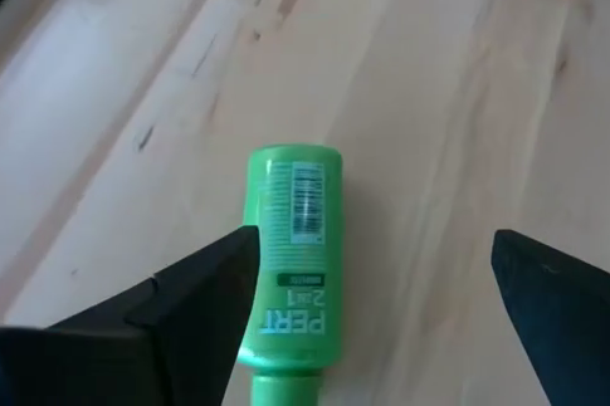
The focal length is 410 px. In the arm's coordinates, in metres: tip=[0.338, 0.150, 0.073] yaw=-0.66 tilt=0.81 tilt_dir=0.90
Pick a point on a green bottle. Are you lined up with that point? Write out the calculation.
Green bottle: at (294, 255)
Spot straight below the gripper: (365, 297)
Error right in the picture ~ -0.026 m
Error up in the picture ~ 0.009 m
Picture right, in the arm's axes = (cos(yaw), sin(yaw)) = (cos(-0.66), sin(-0.66)) = (0.790, -0.613)
Picture up, in the arm's axes = (-sin(yaw), cos(yaw)) = (0.613, 0.790)
Move = error right * picture right + error up * picture up = -0.026 * (0.790, -0.613) + 0.009 * (0.613, 0.790) = (-0.015, 0.023) m
Target = tip + move = (0.338, 0.150) + (-0.015, 0.023) = (0.323, 0.173) m
Length of the move = sqrt((-0.015)**2 + 0.023**2) = 0.027 m
Lined up (within 0.02 m)? 0.027 >= 0.02, so no
